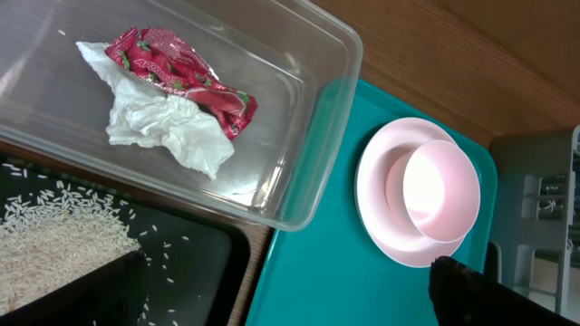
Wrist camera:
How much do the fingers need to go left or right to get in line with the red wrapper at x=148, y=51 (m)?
left: 0.123 metres
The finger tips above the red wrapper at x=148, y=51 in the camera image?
no
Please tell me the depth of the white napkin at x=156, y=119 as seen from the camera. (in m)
0.256 metres
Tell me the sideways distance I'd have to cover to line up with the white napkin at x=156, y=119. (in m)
left: 0.117 metres
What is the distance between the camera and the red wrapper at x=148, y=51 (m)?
0.252 metres
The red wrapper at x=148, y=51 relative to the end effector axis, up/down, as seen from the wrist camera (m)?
up: 0.049 metres
